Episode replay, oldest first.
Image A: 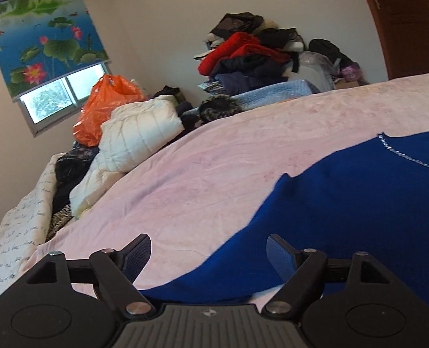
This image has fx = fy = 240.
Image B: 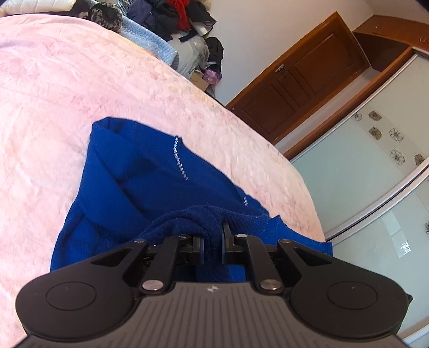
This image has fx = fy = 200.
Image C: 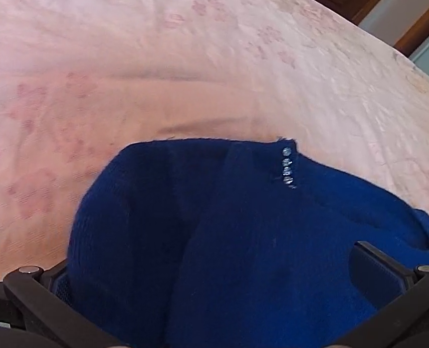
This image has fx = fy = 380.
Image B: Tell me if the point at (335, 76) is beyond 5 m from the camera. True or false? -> false
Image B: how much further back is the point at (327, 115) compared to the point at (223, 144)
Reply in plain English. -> Looks like 1.58 m.
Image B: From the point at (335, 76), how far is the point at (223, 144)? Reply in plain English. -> approx 2.46 m
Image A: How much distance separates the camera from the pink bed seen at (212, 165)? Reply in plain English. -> It's about 0.46 m away.
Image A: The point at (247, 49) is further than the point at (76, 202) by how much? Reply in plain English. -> 0.89 m, approximately.
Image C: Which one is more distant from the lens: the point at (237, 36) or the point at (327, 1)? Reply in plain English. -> The point at (327, 1) lies farther out.
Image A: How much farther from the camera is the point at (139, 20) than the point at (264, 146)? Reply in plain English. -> Depth difference is 1.81 m.
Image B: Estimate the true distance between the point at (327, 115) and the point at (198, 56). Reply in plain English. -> I get 1.68 m.
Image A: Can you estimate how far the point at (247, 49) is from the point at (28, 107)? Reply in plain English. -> Just about 1.80 m.
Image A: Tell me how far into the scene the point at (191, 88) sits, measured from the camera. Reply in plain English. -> About 2.56 m from the camera.
